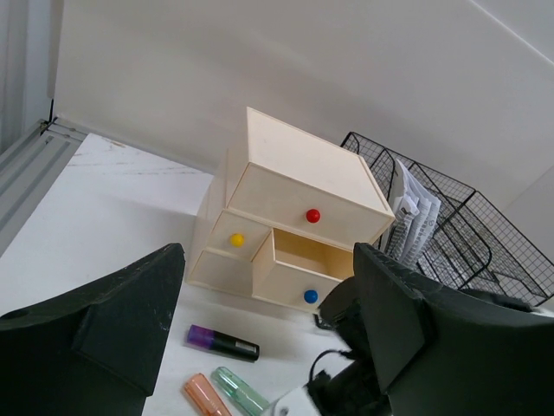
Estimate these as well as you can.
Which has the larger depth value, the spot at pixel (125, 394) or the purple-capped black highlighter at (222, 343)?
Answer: the purple-capped black highlighter at (222, 343)
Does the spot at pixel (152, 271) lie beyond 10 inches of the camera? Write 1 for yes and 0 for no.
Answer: 0
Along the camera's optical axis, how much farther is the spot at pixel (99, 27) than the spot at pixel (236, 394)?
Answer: 6.9 inches
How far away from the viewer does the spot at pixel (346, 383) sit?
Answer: 12.3 inches
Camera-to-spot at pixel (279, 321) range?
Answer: 21.9 inches
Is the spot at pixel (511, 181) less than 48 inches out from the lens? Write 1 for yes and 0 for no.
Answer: 1
